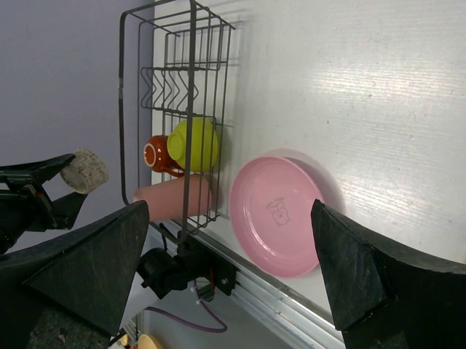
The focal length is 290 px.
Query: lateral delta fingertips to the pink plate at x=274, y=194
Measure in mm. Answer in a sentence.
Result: I need to move sideways to line up with the pink plate, and the move is 63 mm right.
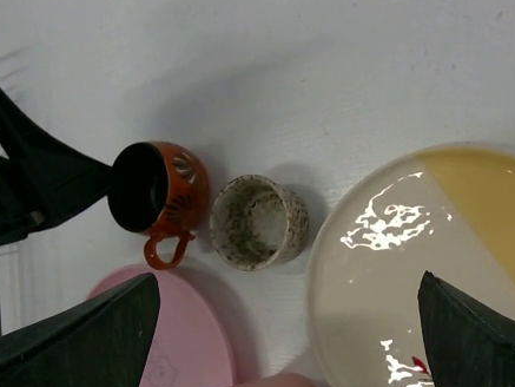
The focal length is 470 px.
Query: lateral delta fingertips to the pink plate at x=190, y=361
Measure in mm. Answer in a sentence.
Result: I need to move sideways to line up with the pink plate, and the move is 95 mm left.
